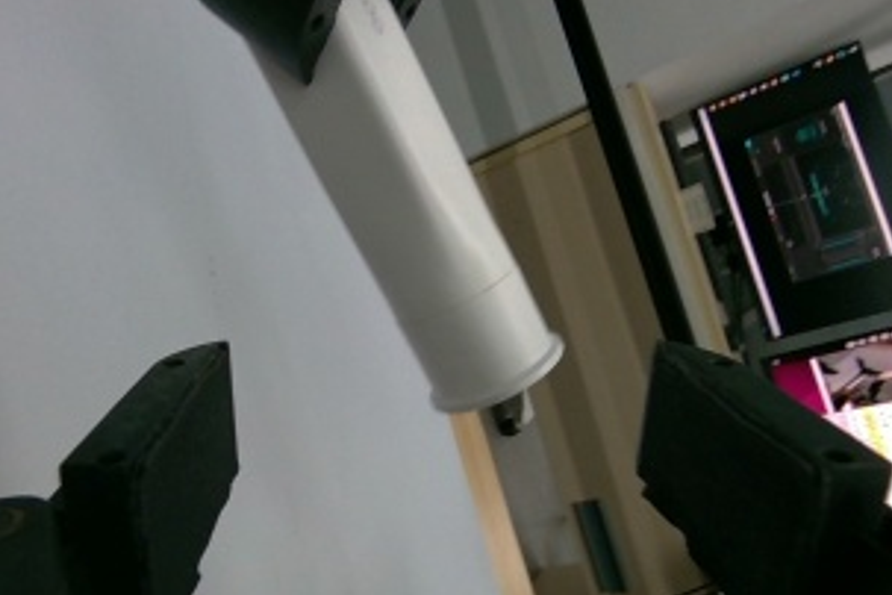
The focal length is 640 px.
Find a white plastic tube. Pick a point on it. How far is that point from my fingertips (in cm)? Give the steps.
Where the fingertips would meet: at (435, 378), depth ~ 11.2 cm
White plastic tube: at (366, 116), depth ~ 10.0 cm
Ahead = object depth - fingertip depth = 10.0 - 11.2 = -1.2 cm
Right of the fingertips ~ -1.2 cm
Down from the fingertips ~ -4.2 cm
Total distance = sqrt(ahead**2 + right**2 + down**2) = sqrt((-1.2)**2 + (-1.2)**2 + (-4.2)**2) = 4.5 cm
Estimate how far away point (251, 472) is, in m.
0.250
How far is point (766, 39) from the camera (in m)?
1.293
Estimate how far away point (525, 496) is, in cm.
201.1
